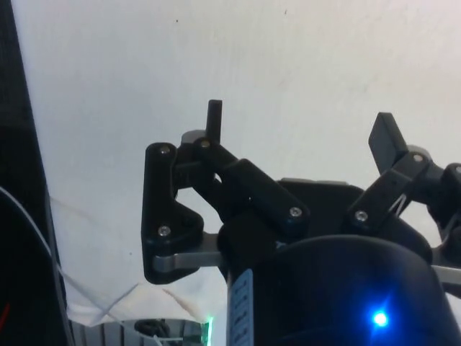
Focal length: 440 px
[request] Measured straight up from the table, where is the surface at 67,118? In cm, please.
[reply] Its height is 0.0 centimetres.
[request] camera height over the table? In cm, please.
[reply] It's 47.8 centimetres up.
